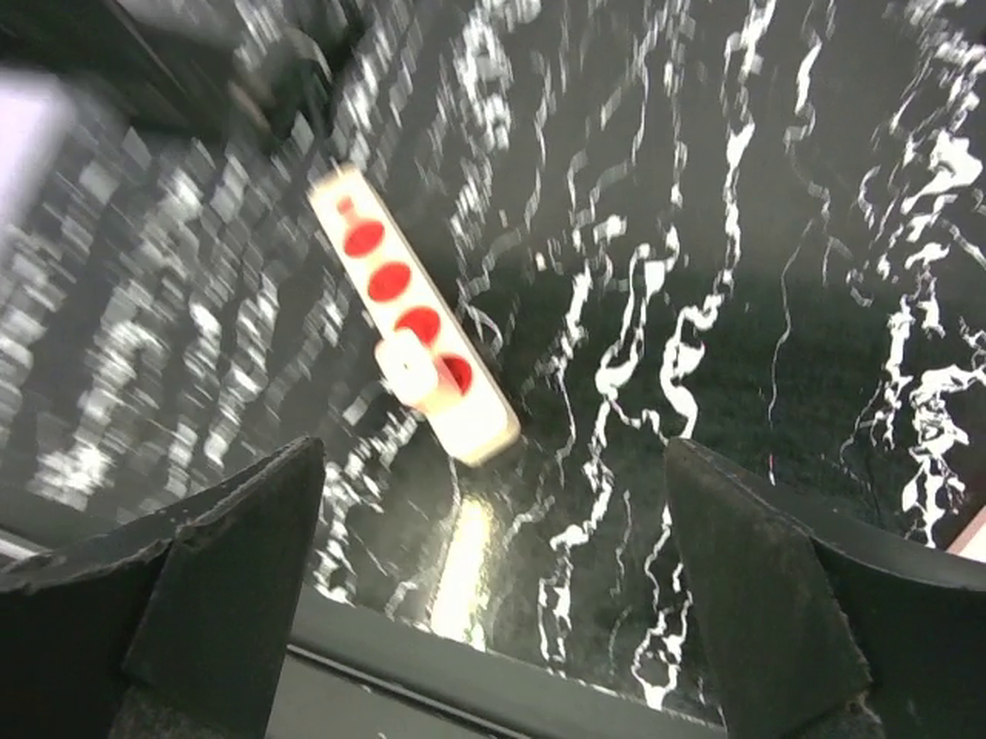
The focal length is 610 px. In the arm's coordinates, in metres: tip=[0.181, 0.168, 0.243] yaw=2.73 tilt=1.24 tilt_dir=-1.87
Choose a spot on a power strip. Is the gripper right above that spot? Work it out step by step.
Power strip: at (404, 304)
Spot straight below the gripper: (626, 536)
Error right in the image ≈ -0.133 m
Error up in the image ≈ 0.157 m
Image right, in the arm's axes = (cos(yaw), sin(yaw)) = (cos(2.73), sin(2.73)) = (-0.916, 0.400)
Image up, in the arm's axes = (-sin(yaw), cos(yaw)) = (-0.400, -0.916)
Move = error right × image right + error up × image up = -0.133 × (-0.916, 0.400) + 0.157 × (-0.400, -0.916) = (0.059, -0.197) m
Target = tip + move = (0.181, 0.168) + (0.059, -0.197) = (0.240, -0.029) m
Distance to move = √(0.059² + (-0.197)²) = 0.206 m
Lined up (within 0.02 m)? 0.206 ≥ 0.02, so no
